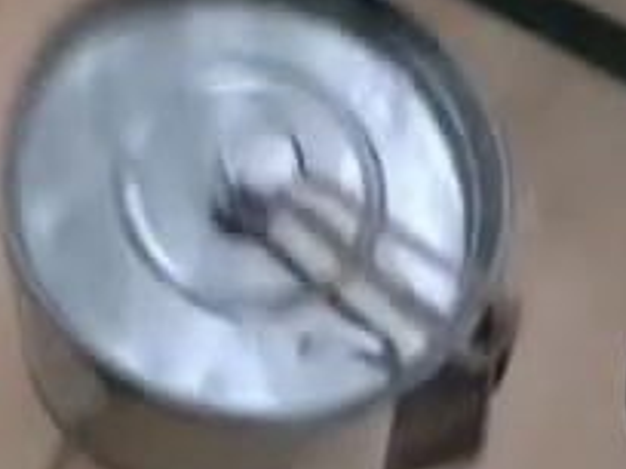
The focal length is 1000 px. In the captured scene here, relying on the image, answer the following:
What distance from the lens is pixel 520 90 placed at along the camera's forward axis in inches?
10.48

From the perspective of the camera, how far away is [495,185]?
0.16 m

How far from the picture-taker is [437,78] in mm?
164

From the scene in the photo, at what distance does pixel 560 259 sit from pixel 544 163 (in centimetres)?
2.5

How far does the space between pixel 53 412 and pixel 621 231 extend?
147 millimetres

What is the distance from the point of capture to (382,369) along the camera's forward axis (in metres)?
0.15

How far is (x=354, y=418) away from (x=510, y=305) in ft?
0.36

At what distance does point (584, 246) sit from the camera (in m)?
0.26

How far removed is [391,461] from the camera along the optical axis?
0.749 feet

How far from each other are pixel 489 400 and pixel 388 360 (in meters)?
0.10

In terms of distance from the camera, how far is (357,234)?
153 mm

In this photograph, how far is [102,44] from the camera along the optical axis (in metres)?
0.15

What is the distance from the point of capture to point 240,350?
14.2 centimetres

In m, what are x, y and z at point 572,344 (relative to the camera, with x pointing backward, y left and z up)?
(-0.247, -0.061, -0.026)

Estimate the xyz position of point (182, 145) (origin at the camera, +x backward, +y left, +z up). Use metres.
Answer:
(-0.152, 0.020, 0.014)

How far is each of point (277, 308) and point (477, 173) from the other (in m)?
0.04

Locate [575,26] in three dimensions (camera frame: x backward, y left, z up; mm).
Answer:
(-273, -69, 56)

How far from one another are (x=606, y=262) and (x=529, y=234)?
2.0 centimetres
